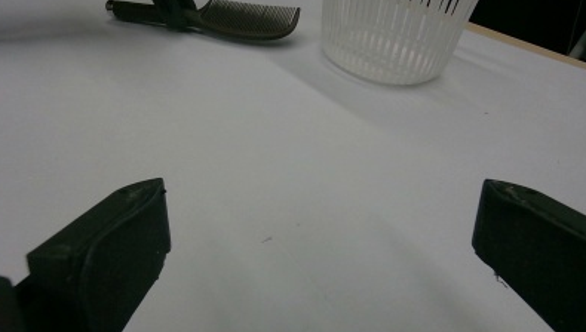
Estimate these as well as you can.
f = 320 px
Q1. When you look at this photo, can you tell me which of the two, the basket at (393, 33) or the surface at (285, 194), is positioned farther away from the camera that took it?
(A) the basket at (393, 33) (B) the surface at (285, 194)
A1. (A)

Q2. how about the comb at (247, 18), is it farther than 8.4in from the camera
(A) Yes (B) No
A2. (A)

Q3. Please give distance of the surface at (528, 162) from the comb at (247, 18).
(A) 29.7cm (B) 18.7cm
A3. (A)

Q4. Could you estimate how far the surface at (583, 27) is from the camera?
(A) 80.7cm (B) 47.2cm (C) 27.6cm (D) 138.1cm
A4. (D)

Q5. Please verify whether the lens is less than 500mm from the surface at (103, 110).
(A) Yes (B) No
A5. (A)

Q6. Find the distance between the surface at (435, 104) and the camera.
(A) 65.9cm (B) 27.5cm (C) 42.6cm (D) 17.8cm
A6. (B)

